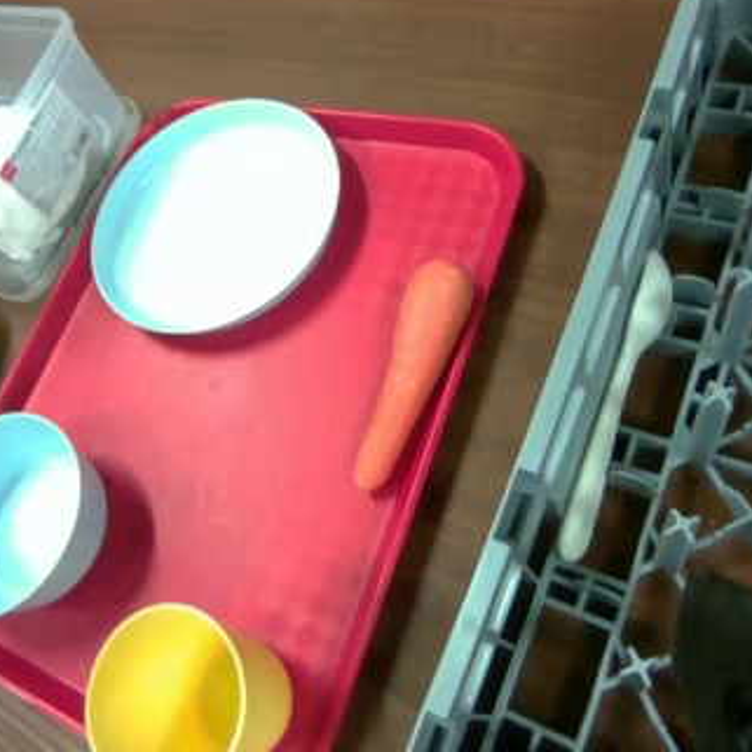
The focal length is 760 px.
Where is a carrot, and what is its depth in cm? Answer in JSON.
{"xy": [439, 294], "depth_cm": 40.7}
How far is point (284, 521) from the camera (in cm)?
41.9
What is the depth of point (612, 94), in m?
0.468
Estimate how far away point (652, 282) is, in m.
0.362
